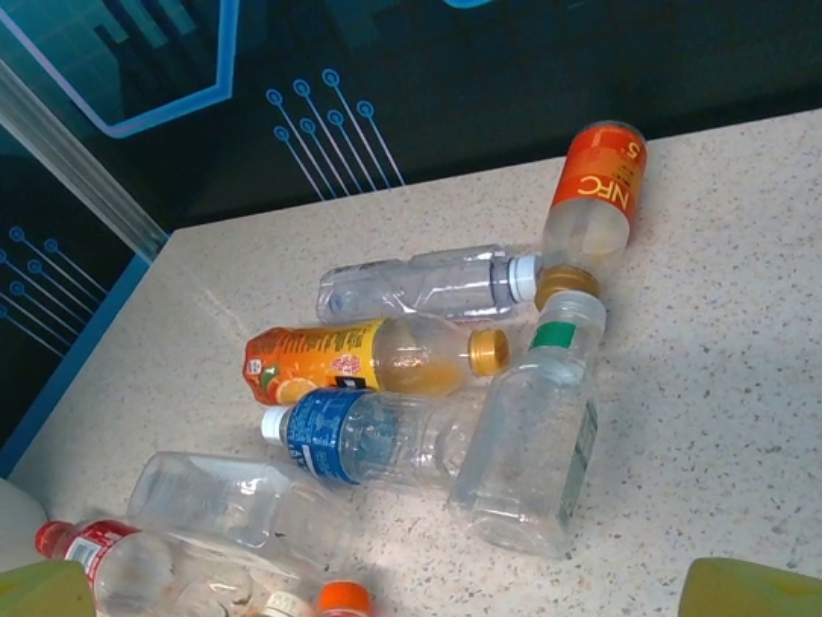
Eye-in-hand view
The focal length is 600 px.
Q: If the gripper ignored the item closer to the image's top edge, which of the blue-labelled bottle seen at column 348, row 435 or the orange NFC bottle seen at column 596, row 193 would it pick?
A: The blue-labelled bottle
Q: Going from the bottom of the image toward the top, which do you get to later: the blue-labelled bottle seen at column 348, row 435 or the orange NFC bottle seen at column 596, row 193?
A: The orange NFC bottle
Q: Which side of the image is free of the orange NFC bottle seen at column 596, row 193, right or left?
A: Left
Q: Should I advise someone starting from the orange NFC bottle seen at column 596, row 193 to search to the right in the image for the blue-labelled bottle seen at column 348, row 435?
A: No
